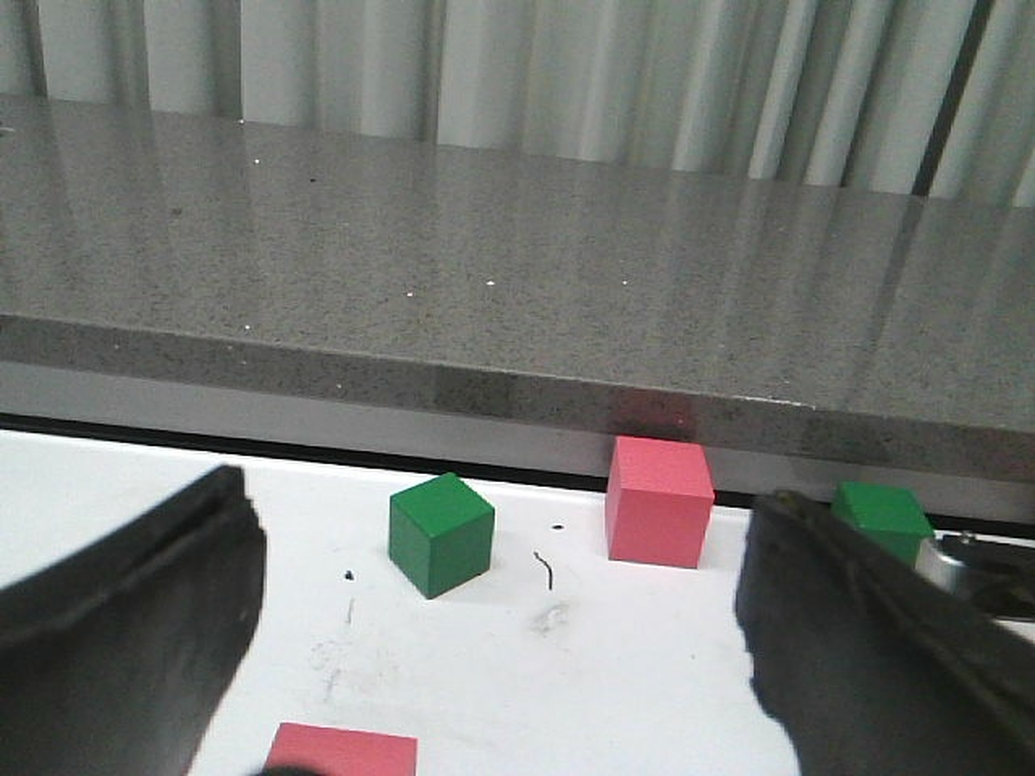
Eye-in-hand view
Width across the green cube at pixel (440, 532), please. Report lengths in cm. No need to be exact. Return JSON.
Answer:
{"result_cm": 8}
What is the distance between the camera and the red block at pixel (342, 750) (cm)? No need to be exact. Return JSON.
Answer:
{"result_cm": 33}
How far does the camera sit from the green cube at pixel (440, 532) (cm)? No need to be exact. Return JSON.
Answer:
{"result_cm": 47}
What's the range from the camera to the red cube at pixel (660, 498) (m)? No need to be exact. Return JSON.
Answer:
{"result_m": 0.50}
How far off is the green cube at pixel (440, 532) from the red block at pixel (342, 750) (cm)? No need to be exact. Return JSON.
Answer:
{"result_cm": 15}
